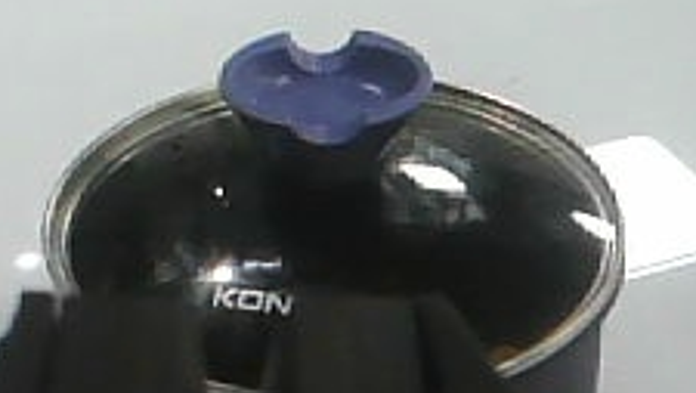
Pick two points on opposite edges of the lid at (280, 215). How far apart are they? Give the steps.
Physical size ≈ 16.7 cm
Edges: (48, 242), (602, 178)
Apparent size = sqrt((602 - 48)^2 + (242 - 178)^2) = 558 px
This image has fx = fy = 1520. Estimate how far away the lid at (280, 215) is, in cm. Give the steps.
Depth = focal length * physical size / apparent size = 1520 * 16.7 / 558 = 45.5 cm
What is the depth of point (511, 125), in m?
0.491
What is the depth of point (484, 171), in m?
0.463
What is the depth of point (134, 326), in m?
0.111
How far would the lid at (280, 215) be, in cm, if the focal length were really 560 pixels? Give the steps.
Depth = focal length * physical size / apparent size = 560 * 16.7 / 558 = 16.8 cm
